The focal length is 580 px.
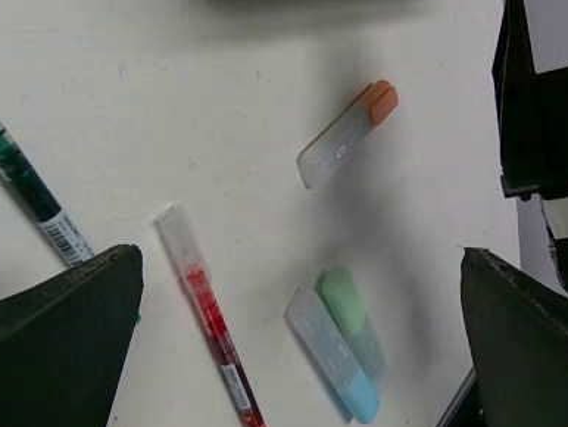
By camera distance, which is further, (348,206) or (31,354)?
(348,206)

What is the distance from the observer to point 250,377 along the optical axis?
31.0cm

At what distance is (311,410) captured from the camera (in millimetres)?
359

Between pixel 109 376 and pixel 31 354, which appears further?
pixel 109 376

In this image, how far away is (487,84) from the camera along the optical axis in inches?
25.51

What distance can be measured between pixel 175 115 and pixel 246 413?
15.3 cm

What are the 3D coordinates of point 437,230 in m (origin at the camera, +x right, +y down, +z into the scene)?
(0.142, 0.015, 0.527)

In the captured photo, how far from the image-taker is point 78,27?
0.220 metres

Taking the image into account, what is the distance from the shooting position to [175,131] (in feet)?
0.859

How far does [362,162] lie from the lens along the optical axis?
1.332ft

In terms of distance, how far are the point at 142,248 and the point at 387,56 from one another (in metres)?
0.268

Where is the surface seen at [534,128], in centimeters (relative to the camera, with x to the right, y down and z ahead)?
(12.4, -4.2, 27.7)

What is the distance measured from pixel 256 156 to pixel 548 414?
0.769ft

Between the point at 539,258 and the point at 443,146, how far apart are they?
374 millimetres

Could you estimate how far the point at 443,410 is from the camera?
0.554 metres

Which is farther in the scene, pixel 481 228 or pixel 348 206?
pixel 481 228

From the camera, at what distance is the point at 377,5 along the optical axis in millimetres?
418

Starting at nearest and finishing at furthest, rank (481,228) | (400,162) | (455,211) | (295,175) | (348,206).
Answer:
(295,175)
(348,206)
(400,162)
(455,211)
(481,228)

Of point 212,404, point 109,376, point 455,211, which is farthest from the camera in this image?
point 455,211

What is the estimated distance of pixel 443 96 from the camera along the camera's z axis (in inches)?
20.91

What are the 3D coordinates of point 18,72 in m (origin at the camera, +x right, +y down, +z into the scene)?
(-0.091, -0.049, 0.202)

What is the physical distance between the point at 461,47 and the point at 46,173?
0.474 m

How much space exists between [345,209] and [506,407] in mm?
279
